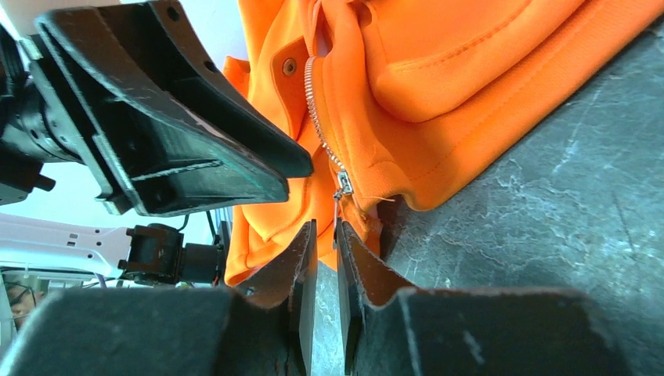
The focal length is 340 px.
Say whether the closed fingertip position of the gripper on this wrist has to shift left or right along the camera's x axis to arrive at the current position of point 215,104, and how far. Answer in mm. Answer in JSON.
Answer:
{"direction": "left", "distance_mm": 59}

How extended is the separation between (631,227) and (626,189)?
0.011m

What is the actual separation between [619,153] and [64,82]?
218 millimetres

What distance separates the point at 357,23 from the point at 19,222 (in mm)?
462

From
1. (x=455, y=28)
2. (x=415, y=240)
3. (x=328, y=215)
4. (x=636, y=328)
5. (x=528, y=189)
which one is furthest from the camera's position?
(x=328, y=215)

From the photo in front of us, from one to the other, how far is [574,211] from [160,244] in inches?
20.33

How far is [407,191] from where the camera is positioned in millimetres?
136

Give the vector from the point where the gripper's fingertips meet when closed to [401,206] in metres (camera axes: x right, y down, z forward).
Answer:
(0.040, -0.008, 0.032)

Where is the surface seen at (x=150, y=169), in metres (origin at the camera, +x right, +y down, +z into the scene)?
(-0.092, -0.010, 0.173)

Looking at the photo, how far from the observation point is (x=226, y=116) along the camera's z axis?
0.180m

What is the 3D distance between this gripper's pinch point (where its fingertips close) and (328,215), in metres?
0.065

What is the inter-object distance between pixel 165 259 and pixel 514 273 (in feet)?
1.610

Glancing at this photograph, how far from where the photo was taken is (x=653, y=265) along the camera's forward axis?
8.6 cm

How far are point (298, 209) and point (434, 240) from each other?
0.321 feet

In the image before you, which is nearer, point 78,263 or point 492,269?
point 492,269

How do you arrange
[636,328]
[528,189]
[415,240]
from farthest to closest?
[415,240], [528,189], [636,328]

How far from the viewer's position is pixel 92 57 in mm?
138

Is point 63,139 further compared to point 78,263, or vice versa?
point 78,263

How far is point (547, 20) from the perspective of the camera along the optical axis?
109mm

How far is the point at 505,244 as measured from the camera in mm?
124

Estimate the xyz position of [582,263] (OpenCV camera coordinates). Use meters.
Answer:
(0.075, 0.022, 0.100)

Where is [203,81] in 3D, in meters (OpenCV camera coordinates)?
(-0.066, -0.056, 0.176)

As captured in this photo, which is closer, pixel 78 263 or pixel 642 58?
pixel 642 58

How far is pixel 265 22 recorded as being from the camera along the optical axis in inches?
20.64

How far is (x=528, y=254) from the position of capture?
0.378ft

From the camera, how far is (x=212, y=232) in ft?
2.164

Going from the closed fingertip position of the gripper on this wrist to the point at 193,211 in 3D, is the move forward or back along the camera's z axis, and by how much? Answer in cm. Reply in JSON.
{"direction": "forward", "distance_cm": 2.9}
